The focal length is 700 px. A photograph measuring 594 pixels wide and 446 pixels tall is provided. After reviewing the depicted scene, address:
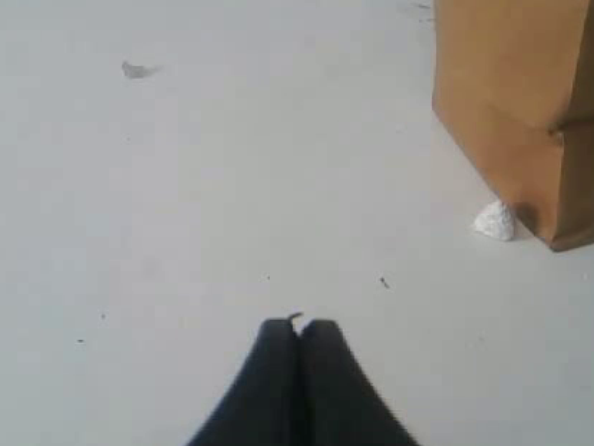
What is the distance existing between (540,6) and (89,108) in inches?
12.50

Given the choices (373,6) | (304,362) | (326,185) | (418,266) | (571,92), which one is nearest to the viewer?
(304,362)

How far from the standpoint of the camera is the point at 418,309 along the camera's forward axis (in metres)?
0.322

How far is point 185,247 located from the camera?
371 mm

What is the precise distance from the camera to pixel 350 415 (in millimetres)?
87

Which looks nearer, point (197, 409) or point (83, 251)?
point (197, 409)

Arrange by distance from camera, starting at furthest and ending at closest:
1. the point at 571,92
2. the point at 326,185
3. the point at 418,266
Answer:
1. the point at 326,185
2. the point at 418,266
3. the point at 571,92

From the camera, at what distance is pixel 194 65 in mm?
515

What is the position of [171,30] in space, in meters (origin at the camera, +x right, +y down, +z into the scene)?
(-0.101, -0.155, 0.562)

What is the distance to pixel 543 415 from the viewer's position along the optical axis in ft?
0.910

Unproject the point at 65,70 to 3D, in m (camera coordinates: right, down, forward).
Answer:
(-0.176, -0.115, 0.531)

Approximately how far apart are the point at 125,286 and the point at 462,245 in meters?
0.168

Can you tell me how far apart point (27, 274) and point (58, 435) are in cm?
10.3

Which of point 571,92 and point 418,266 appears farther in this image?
point 418,266

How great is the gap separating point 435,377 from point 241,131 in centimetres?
21.3

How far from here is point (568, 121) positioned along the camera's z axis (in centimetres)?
29.5

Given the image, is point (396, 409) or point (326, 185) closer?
point (396, 409)

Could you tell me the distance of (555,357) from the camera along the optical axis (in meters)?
0.296

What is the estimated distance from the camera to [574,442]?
0.268m

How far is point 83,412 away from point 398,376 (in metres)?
0.132

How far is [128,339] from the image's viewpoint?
0.329 m

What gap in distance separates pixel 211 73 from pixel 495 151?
22.9cm

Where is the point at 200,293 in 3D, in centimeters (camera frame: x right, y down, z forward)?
(-4.7, 3.4, 34.4)
